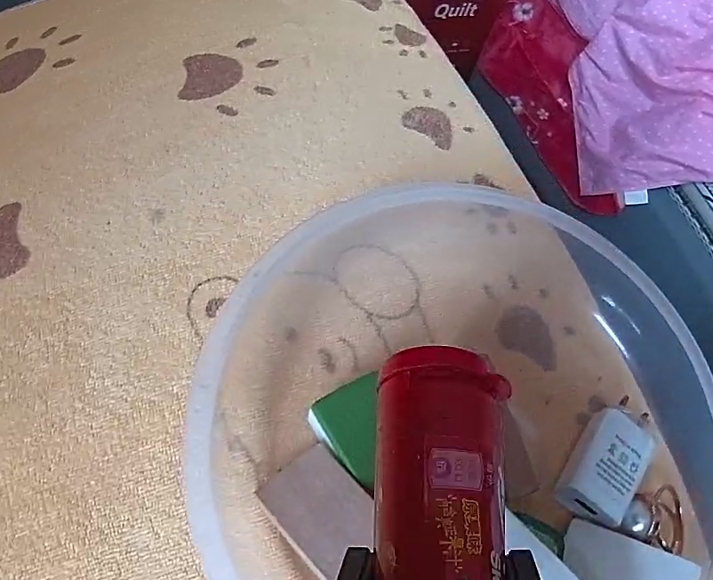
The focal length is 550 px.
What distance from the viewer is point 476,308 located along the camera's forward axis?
0.242 m

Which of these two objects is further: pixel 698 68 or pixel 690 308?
pixel 690 308

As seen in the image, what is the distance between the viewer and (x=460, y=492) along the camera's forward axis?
97mm

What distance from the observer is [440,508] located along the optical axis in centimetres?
9.5

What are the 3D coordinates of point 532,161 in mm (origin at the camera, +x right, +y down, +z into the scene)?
(408, -323, 1252)

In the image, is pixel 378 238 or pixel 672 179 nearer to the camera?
pixel 378 238

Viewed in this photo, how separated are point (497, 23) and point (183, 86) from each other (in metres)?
1.162

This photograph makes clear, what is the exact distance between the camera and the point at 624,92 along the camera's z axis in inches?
37.87

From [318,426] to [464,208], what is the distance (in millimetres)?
115

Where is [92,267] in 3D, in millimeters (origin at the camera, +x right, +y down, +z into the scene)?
(-113, -15, 218)

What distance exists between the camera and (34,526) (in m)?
0.164

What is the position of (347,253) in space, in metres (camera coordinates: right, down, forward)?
(-0.004, -0.016, 0.242)

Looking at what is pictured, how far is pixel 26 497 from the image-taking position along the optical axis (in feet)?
0.552

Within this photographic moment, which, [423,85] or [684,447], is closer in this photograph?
[684,447]

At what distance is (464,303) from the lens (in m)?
0.242

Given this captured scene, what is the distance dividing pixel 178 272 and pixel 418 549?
0.167m

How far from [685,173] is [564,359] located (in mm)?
878

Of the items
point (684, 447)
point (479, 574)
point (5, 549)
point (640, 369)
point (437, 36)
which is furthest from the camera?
point (437, 36)

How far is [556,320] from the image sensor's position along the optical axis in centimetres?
24.8

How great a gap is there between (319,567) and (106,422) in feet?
0.323

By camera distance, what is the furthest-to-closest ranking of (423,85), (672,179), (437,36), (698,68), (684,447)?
(437,36)
(672,179)
(698,68)
(423,85)
(684,447)

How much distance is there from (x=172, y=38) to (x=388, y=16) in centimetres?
14.3

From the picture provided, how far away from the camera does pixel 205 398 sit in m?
0.167
